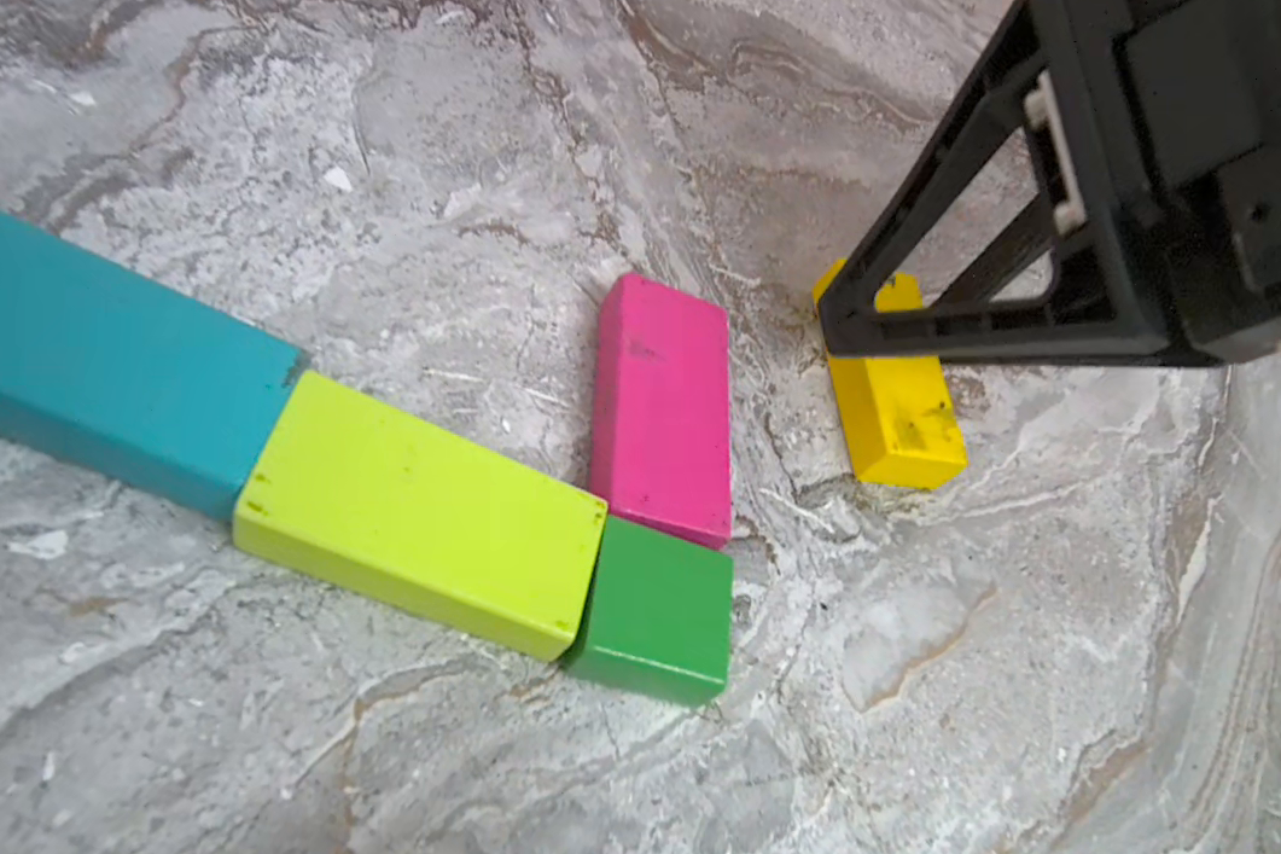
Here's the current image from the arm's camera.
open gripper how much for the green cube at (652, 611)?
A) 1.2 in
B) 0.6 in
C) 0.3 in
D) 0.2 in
A

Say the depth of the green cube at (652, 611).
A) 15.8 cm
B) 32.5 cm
A

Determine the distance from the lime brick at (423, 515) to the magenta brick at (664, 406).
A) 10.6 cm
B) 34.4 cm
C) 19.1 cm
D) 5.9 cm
D

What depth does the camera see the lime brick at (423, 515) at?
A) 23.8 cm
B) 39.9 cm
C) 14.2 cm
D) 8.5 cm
C

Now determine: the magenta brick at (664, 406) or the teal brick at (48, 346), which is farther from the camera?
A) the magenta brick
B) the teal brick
A

